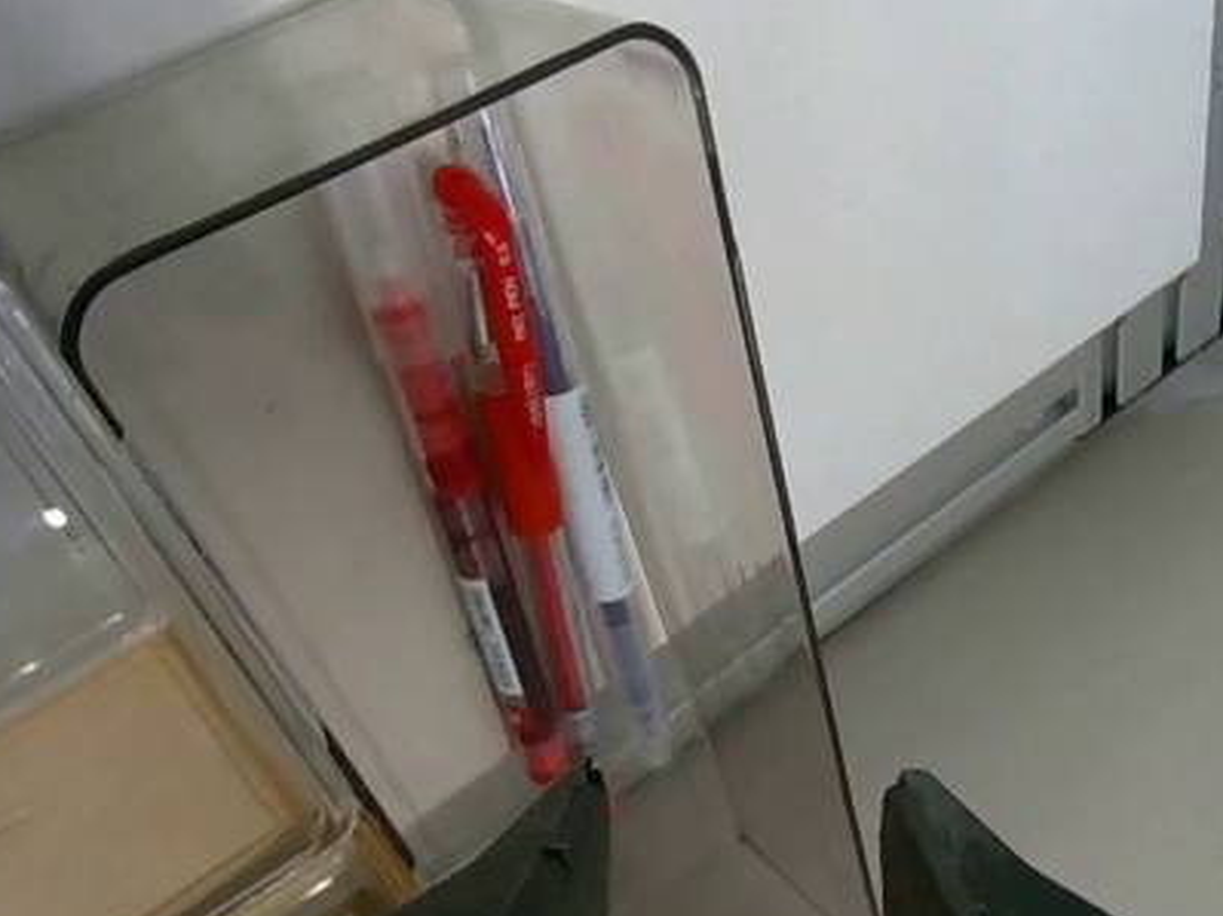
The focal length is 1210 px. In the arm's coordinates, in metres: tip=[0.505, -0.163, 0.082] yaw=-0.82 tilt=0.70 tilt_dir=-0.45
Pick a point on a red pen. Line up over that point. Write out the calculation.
Red pen: at (510, 393)
Going straight down, the gripper lands at: (409, 503)
Gap right in the image ≈ 0.018 m
Gap up in the image ≈ 0.018 m
Image right, in the arm's axes = (cos(yaw), sin(yaw)) = (cos(-0.82), sin(-0.82)) = (0.682, -0.731)
Image up, in the arm's axes = (-sin(yaw), cos(yaw)) = (0.731, 0.682)
Move = gap right * image right + gap up * image up = 0.018 * (0.682, -0.731) + 0.018 * (0.731, 0.682) = (0.025, -0.001) m
Goal = tip + move = (0.505, -0.163) + (0.025, -0.001) = (0.530, -0.164) m
Distance to move = sqrt(0.025^2 + (-0.001)^2) = 0.025 m
Lined up before the move (within 0.02 m)? 0.025 >= 0.02, so no
